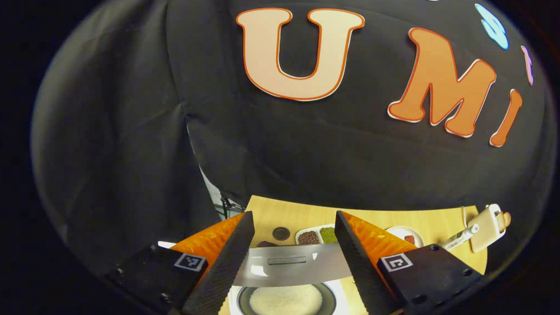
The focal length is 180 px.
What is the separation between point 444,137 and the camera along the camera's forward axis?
13.97 inches

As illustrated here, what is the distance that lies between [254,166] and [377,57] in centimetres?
62.1

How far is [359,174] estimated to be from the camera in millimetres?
554

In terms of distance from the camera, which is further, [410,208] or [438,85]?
[410,208]

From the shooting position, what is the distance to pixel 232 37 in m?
0.367

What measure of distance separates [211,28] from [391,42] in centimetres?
49.0

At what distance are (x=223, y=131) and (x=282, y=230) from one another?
0.446 metres

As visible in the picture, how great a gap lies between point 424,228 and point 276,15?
0.924 meters

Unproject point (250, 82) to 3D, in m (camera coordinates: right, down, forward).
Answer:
(-0.086, -0.237, 0.449)

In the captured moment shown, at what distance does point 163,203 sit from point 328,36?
0.833 meters

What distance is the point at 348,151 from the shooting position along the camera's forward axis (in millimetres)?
506

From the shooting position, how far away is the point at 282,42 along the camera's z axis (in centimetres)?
33.7

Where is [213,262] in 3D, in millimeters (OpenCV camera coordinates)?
(-39, 70, 79)

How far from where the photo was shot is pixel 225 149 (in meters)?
0.695

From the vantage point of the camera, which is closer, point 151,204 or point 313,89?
point 313,89

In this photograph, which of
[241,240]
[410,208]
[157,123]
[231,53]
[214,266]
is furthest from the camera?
[410,208]

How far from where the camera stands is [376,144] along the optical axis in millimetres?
458

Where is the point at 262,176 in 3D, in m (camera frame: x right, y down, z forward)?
(-0.076, 0.094, 0.745)

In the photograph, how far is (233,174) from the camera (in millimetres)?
805

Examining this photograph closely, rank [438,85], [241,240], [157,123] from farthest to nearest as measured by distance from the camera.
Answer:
1. [157,123]
2. [438,85]
3. [241,240]

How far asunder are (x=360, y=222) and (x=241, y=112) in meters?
0.525

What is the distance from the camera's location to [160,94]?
46.3cm

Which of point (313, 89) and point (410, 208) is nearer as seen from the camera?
point (313, 89)
